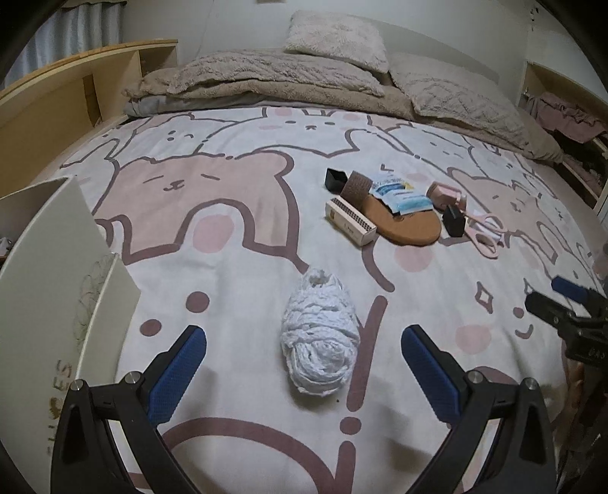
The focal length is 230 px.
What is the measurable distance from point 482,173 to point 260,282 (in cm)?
52.1

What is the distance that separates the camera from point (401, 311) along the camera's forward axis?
6.70 inches

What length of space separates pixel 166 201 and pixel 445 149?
0.580m

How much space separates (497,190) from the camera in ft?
1.109

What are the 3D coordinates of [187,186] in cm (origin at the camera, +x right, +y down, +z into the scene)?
(-15.6, -10.1, 27.9)

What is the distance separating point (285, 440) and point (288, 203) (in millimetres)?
231

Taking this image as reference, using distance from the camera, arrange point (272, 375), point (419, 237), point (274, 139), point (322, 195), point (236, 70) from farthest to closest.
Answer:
1. point (236, 70)
2. point (274, 139)
3. point (322, 195)
4. point (419, 237)
5. point (272, 375)

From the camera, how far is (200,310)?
165 mm

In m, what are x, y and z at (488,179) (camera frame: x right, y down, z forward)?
(0.407, -0.176, 0.363)

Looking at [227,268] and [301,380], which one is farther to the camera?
[227,268]

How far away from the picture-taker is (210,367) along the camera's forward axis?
135 mm

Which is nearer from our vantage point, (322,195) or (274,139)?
(322,195)

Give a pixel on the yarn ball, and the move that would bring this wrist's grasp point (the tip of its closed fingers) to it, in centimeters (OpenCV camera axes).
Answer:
(321, 342), offset (1.0, 0.6, -1.8)

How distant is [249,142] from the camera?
37.5 cm

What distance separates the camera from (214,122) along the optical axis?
44.1cm

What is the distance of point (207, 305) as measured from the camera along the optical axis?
0.168 meters

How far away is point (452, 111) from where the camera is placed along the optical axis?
552 mm

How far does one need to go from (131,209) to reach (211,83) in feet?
1.701
